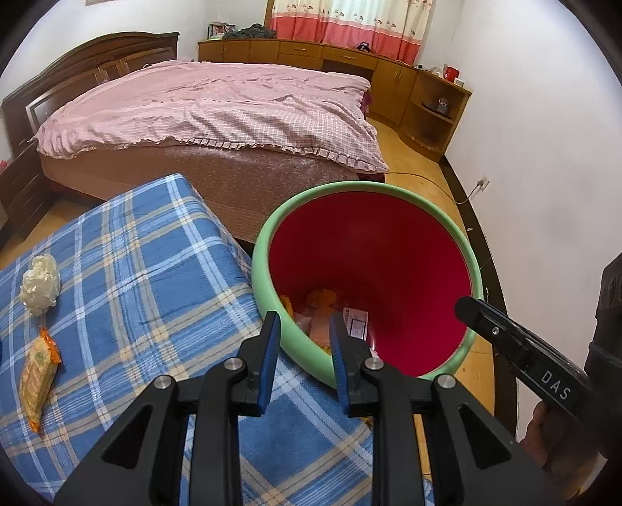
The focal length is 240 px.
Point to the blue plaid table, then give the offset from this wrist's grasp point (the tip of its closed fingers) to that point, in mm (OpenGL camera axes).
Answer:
(136, 273), offset (-167, 20, -59)

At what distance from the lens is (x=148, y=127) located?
1.929ft

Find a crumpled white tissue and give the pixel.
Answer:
[39, 284]

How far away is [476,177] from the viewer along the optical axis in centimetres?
125.7

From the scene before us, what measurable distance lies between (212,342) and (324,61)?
9.702ft

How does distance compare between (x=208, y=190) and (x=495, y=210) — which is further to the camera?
(x=495, y=210)

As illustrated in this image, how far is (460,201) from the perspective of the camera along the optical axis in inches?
56.31

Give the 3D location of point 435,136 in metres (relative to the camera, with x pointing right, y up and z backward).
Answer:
(1.224, 1.165, -1.848)

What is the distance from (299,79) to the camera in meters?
1.073

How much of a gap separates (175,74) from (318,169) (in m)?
1.706

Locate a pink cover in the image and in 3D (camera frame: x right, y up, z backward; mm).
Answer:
(218, 113), at (-272, 435, -590)

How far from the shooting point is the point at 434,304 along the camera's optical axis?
0.283 m

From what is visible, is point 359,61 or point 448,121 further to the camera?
point 359,61

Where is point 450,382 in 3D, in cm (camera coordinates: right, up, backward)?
(4.8, -4.2, -6.3)

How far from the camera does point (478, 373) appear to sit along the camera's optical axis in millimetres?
712

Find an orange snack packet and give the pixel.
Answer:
(37,374)

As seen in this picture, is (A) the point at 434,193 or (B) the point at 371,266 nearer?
(B) the point at 371,266

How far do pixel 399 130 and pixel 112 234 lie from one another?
8.507 feet

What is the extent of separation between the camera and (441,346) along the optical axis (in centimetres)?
22.2

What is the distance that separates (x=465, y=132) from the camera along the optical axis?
1.421 m

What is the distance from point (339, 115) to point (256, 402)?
0.717 metres
